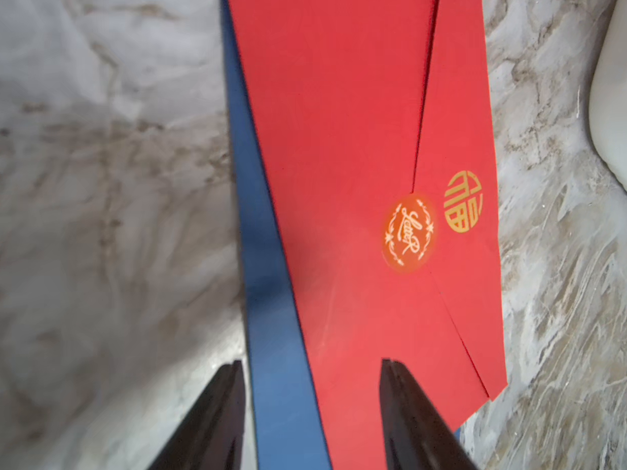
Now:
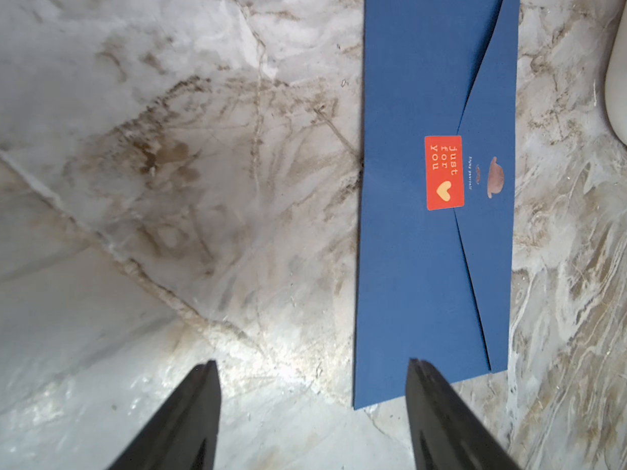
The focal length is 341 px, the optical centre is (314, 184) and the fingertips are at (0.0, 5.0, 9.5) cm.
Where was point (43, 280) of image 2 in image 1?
out of view
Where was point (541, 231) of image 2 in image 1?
[510, 272]
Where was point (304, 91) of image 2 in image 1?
[192, 134]
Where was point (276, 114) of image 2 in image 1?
[143, 176]
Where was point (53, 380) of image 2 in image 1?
out of view
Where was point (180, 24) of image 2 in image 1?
out of view
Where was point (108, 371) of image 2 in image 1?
out of view
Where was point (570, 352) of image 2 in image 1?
[530, 394]
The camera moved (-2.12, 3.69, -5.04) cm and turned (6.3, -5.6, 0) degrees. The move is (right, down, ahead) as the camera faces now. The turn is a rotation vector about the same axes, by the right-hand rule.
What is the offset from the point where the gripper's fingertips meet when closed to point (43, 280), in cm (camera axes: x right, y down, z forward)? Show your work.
Match in image 1: out of view, so can't triangulate
Estimated depth ≈ 11.5 cm
Right of the camera ≈ -9.1 cm
Down from the camera ≈ 3.0 cm
From the fingertips = (right, down, depth) − fingertips = (-9.1, 3.0, 11.5) − (0.0, 5.0, 9.5) = (-9.1, -2.0, 2.0) cm
Between the fingers? no
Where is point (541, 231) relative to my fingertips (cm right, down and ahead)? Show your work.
Match in image 1: (510, 272)
Lens distortion: small
Corrected for the turn = (510, 272) rotated by (-6.3, 5.6, 0) degrees = (566, 321)
Disparity in y = 321 − 231 = 90 px
Pixels from centre = 321 − 184 = 137 px
Depth = (focal length × move down − pixels from centre × move ahead) ÷ disparity = (341 × 3.69 − 137 × (-5.04)) ÷ 90 = (1258.29 − (-690.48)) ÷ 90 = 1948.77 ÷ 90 = 21.7 cm
Right of the camera ≈ 14.5 cm
Down from the camera ≈ 2.8 cm
From the fingertips = (right, down, depth) − fingertips = (14.5, 2.8, 21.7) − (0.0, 5.0, 9.5) = (14.5, -2.2, 12.2) cm
Between the fingers? no
